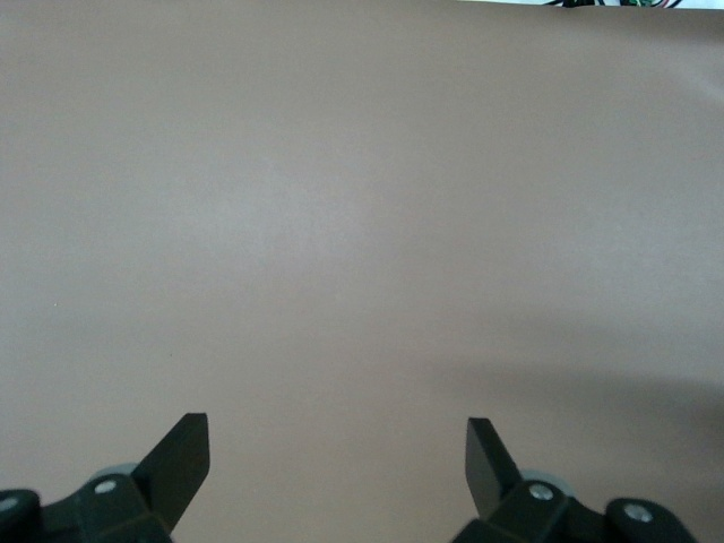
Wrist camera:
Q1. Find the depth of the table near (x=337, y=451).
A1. 62.1 centimetres.

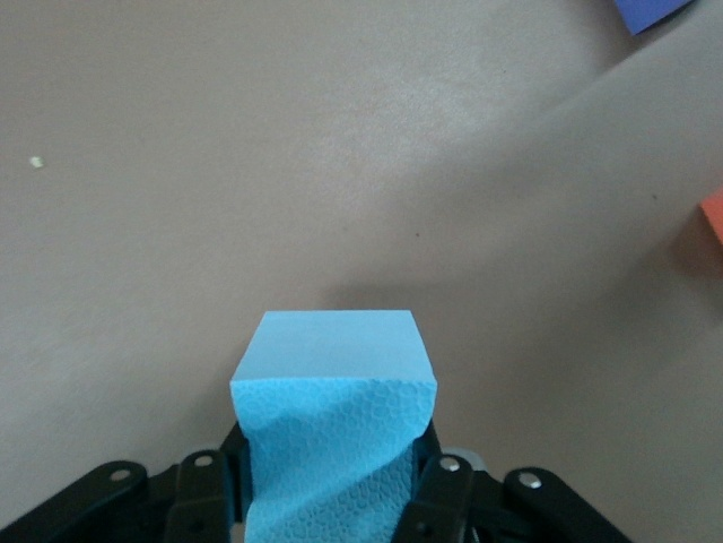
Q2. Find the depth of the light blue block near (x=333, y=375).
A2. 12.1 centimetres.

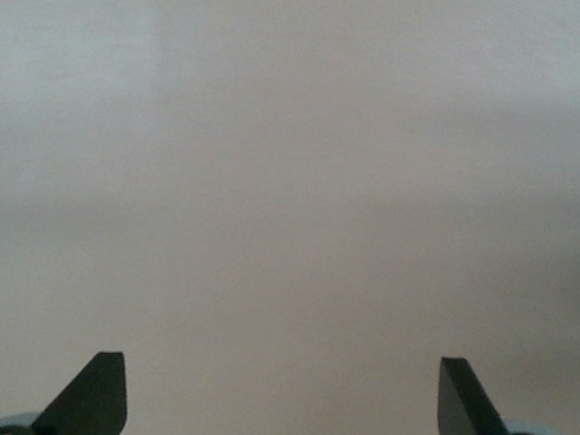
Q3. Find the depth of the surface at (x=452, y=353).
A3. 58.8 centimetres.

